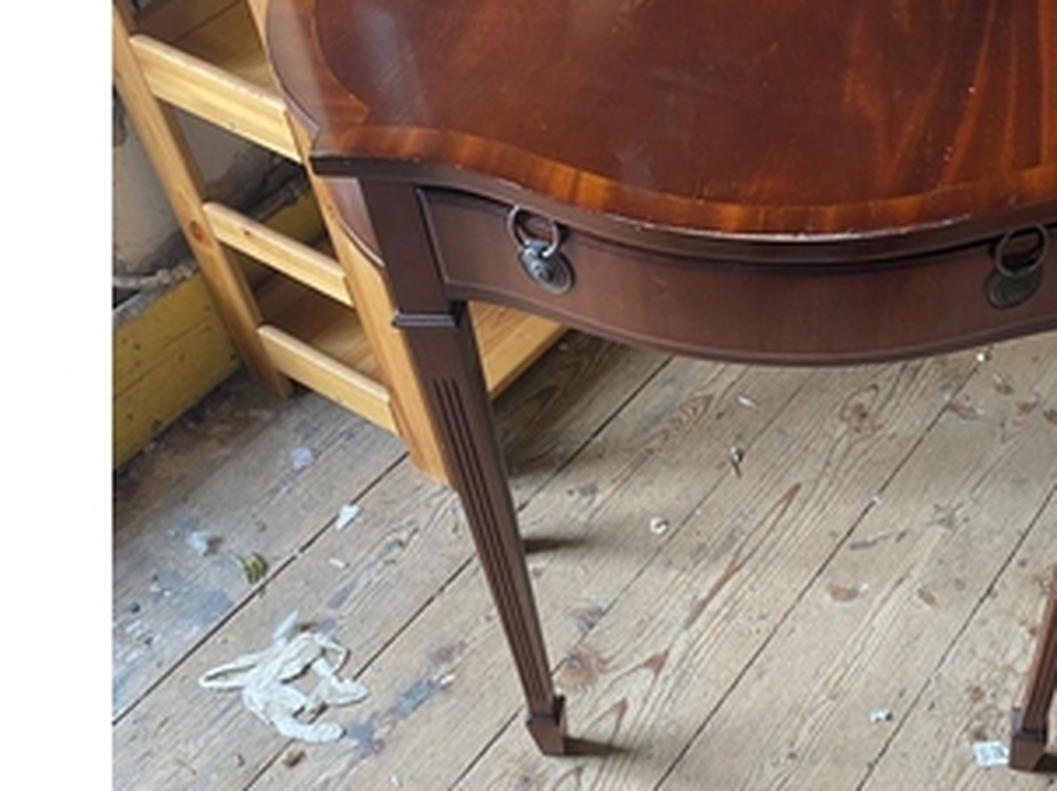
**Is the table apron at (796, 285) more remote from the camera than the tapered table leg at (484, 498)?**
nope

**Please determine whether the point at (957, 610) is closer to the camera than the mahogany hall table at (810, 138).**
nope

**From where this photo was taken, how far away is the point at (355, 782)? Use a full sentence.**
The z-distance from the camera to the point at (355, 782) is 204 centimeters.

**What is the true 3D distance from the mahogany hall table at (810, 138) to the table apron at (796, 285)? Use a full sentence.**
The direct distance between the mahogany hall table at (810, 138) and the table apron at (796, 285) works out to 11 centimeters.

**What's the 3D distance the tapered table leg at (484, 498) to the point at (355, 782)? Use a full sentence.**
Measured in 3D, the distance from the tapered table leg at (484, 498) to the point at (355, 782) is 48 centimeters.

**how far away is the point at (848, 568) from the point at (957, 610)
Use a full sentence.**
Taking depth into account, the point at (957, 610) and the point at (848, 568) are 14 centimeters apart.

